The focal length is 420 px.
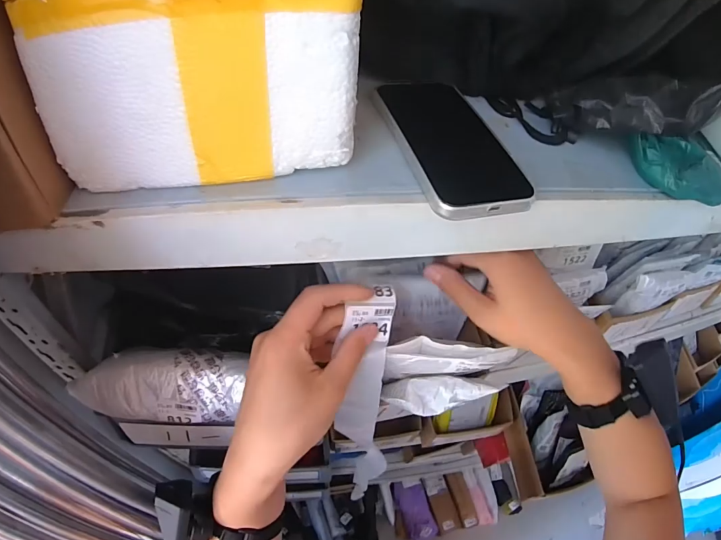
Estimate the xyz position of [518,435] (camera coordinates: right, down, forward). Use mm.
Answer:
(288, 301, 667)

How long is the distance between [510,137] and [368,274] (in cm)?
18.1

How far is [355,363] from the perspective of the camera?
291 mm

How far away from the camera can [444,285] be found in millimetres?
332

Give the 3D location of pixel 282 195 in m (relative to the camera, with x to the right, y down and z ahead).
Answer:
(-0.046, -0.044, 0.239)

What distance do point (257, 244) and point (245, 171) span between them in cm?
4.5

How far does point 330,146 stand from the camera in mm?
231

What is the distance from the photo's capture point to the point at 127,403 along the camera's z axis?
0.306 meters

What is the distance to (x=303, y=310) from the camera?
0.267m

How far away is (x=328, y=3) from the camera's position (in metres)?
0.162

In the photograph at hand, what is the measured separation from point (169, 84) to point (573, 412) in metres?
0.377

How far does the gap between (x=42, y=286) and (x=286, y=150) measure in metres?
0.330

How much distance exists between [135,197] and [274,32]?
134 millimetres

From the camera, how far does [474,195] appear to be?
0.776 ft

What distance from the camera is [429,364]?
1.045 ft

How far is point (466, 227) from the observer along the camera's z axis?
269 mm

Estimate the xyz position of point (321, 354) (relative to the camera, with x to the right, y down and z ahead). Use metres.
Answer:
(-0.029, 0.065, 0.316)
